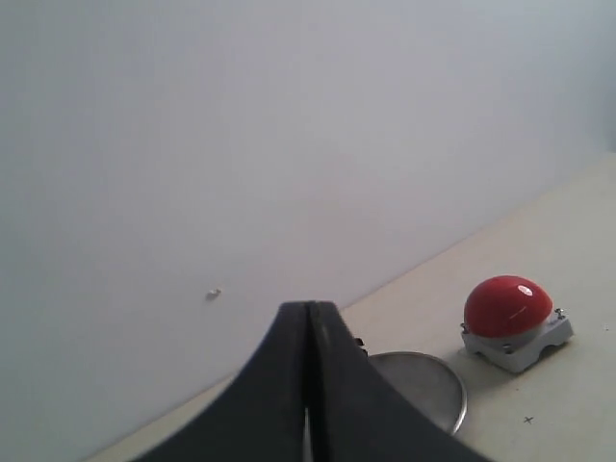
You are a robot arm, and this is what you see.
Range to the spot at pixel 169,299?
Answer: Roughly 66.5 centimeters.
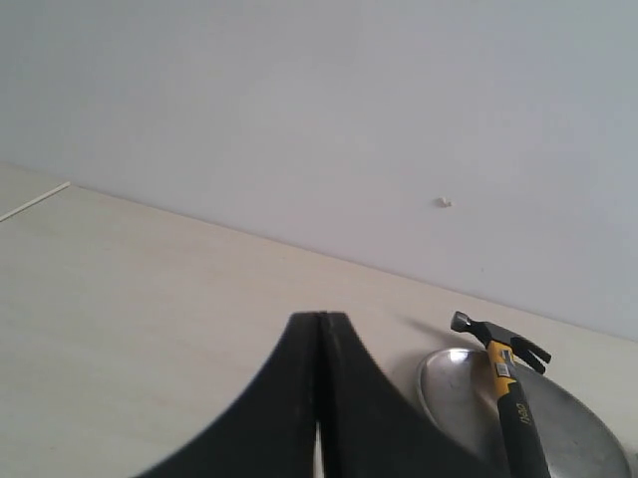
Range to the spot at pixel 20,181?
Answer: Roughly 68.7 centimeters.
